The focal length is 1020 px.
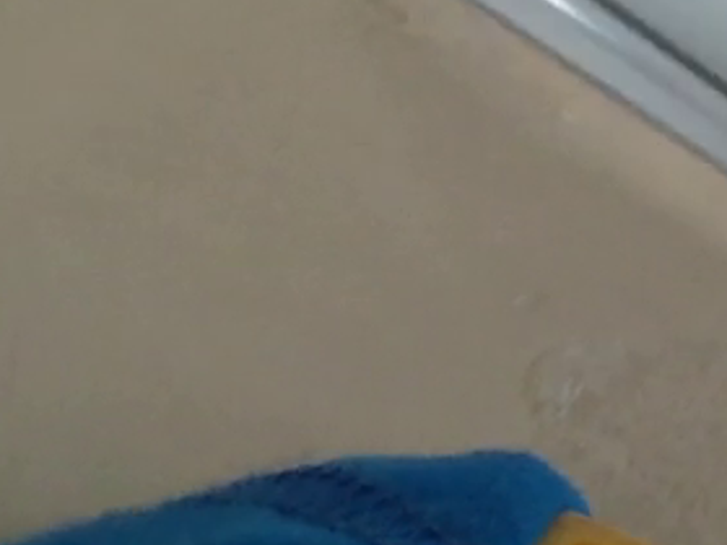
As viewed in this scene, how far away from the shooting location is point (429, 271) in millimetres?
412

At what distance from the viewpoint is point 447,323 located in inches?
16.20

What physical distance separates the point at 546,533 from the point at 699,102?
1.520ft

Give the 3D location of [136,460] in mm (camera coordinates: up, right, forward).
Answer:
(-61, -73, 347)

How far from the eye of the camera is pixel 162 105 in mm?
372

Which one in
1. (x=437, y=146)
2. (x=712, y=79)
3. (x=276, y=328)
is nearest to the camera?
(x=276, y=328)

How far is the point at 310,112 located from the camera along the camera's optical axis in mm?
399

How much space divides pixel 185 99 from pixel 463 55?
12.9 cm

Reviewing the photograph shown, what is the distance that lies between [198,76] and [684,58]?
322 mm

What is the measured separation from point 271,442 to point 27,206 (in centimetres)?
11.5

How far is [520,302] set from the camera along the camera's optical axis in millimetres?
430

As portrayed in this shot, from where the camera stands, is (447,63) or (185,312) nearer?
(185,312)

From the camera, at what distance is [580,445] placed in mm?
430

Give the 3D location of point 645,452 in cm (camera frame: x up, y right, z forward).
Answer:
(-8.1, 12.6, 44.7)

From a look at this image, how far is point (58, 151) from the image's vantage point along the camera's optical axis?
35.3 centimetres

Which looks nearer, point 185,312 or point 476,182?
point 185,312

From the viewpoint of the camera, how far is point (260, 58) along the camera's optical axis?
393 millimetres

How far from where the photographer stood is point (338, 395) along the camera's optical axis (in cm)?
38.4

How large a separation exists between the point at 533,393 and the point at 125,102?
19.9 cm

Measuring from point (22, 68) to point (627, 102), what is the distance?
10.86 inches

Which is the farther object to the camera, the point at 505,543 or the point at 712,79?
the point at 712,79

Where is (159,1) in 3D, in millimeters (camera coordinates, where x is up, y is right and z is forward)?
(100, -74, 378)

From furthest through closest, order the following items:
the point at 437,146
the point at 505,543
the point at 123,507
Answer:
the point at 437,146, the point at 123,507, the point at 505,543
